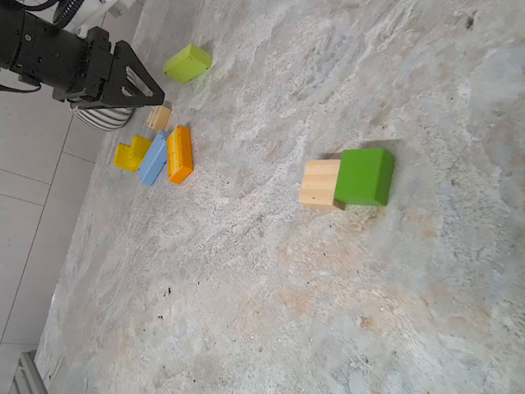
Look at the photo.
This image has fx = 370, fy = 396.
- In Hebrew reading order, which of the tan cube at (320, 172) or the green block at (191, 61) would be read last?
- The green block.
- Which way in the image should the green block at (191, 61) be dragged so it ends up nearer the green cube at (365, 177), right or left?
- Right.
- In a depth image where larger numbers mean farther from the camera, which would have the smaller value, the green block at (191, 61) or the tan cube at (320, 172)?
- The tan cube.
- Rejecting the object shown lower in the frame, which of the green block at (191, 61) or the green cube at (365, 177) would be chosen?
- The green block.
